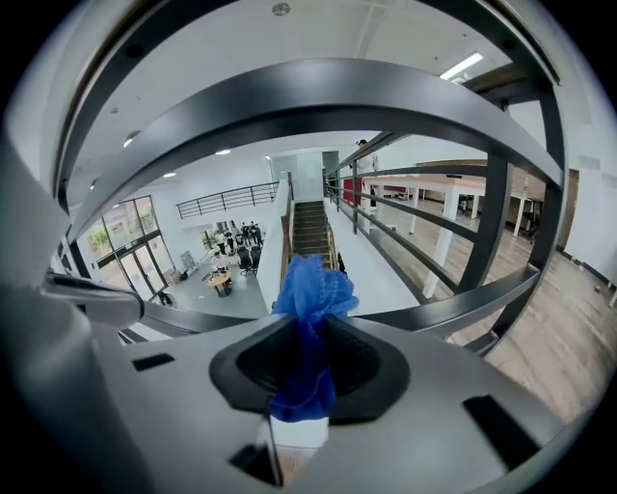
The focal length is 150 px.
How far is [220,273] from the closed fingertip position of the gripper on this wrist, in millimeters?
5984

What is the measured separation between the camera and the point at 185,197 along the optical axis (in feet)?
19.809

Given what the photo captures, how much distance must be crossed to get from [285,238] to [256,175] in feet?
12.165

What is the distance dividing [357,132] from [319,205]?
3358 millimetres

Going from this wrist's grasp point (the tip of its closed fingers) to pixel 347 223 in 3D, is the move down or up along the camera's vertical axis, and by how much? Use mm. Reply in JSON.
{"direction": "up", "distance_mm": 350}

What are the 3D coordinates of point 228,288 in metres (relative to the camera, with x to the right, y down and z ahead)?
(-3.189, 1.812, 5.025)

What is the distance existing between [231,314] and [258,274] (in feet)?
9.503

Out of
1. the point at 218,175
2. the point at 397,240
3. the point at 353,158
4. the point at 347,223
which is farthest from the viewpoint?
the point at 218,175

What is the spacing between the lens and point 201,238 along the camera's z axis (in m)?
7.875

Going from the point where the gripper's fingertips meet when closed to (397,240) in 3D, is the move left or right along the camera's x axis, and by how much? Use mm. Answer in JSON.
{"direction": "right", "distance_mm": 489}

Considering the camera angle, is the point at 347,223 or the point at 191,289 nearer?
the point at 347,223

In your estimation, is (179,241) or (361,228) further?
(179,241)

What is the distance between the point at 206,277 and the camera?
461.1 centimetres

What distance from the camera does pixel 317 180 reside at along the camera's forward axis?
7.159 meters

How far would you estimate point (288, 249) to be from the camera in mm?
4496

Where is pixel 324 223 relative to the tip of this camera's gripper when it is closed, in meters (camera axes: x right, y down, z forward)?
(0.507, -0.731, 5.076)

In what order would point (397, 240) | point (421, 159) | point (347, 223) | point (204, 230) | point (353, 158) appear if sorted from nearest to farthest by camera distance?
point (397, 240)
point (353, 158)
point (347, 223)
point (421, 159)
point (204, 230)

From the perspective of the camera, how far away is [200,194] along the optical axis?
238.19 inches

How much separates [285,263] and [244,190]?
4153 millimetres

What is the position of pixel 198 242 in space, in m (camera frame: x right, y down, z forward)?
(-6.902, 0.035, 7.613)

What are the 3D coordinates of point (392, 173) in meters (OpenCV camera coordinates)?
(0.453, -0.380, 0.694)

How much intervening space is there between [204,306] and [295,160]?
7.650 m

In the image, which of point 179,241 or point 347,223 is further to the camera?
point 179,241

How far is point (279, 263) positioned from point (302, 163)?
5709mm

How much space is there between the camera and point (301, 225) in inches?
206.87

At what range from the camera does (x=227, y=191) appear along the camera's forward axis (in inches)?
232.18

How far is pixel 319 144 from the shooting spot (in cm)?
514.3
